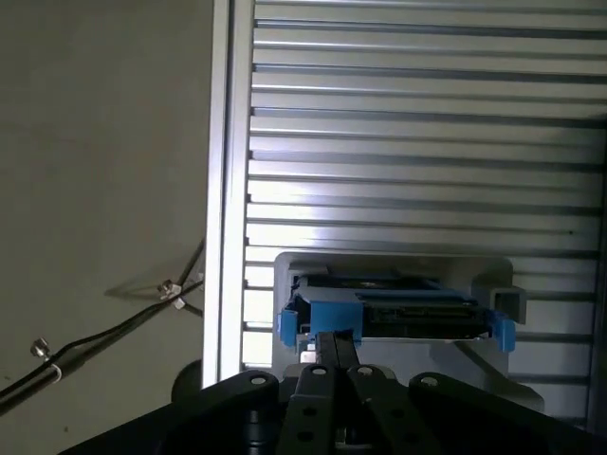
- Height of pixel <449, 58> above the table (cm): 0
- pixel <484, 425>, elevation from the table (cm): 26
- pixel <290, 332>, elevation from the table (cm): 16
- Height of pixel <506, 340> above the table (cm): 16
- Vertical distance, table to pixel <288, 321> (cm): 16
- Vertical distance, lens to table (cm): 35
